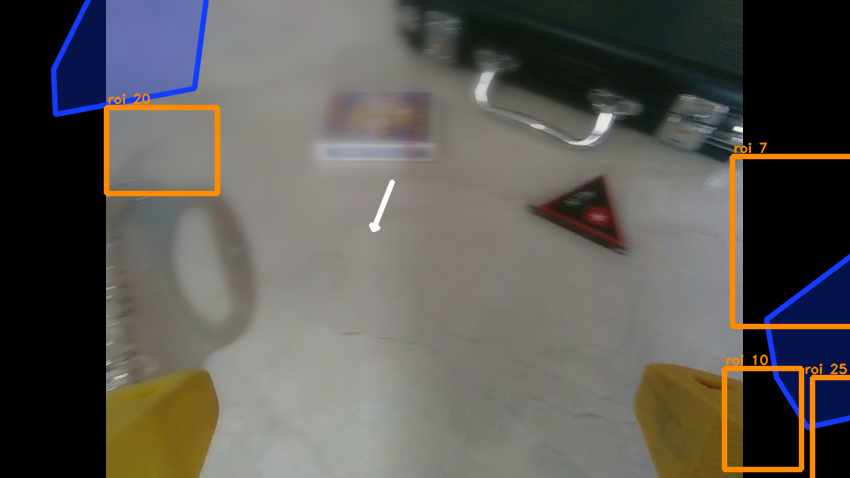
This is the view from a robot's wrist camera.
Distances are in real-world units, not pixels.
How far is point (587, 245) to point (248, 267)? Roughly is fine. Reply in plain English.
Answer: I get 22 centimeters.
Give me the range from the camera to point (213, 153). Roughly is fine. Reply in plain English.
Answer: The camera is 33 centimeters from point (213, 153).
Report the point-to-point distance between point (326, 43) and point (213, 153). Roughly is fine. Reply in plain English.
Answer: About 15 centimeters apart.
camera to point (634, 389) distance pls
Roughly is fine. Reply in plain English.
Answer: It's 23 centimeters away.
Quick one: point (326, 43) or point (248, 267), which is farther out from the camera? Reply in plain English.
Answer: Point (326, 43) sits farther back.
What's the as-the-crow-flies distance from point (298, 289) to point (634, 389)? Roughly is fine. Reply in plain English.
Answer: The distance is about 21 centimeters.
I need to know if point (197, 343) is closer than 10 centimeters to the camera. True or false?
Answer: false
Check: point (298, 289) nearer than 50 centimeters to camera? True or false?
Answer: true
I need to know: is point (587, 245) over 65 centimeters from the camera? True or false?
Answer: false
